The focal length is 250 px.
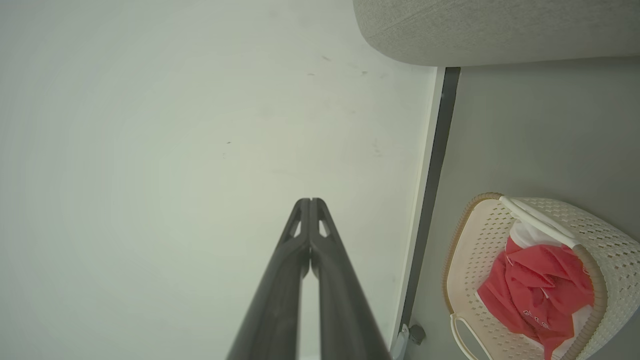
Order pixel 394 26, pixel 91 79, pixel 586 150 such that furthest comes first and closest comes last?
pixel 91 79 → pixel 586 150 → pixel 394 26

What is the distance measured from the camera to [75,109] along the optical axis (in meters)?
0.531

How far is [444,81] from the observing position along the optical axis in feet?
1.985

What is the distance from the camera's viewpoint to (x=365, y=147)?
0.668 meters

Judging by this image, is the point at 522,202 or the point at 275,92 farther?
the point at 275,92

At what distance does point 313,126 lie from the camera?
0.628 metres

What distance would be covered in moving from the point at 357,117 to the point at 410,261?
0.530 meters

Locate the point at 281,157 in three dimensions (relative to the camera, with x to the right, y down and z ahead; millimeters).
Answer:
(-108, -108, 650)

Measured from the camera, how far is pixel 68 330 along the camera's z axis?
0.811 m

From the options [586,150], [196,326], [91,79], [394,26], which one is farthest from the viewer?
[196,326]

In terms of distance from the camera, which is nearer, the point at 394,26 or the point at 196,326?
the point at 394,26

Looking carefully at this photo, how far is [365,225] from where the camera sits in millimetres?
778

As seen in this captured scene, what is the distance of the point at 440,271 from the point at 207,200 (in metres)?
0.726

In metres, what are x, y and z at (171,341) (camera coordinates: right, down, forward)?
(-0.563, 0.536, 0.892)

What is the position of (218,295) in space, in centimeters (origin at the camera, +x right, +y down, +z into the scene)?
(-34.5, 32.2, 80.8)

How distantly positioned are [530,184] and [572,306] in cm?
22.3

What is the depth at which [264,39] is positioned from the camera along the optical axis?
532mm

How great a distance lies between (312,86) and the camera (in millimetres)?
587

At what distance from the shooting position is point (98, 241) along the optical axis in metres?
0.680

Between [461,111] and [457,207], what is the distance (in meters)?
0.251

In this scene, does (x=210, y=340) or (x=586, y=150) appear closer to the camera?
(x=586, y=150)

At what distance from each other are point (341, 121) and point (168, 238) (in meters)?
0.593

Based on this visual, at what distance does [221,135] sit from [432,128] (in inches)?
21.52
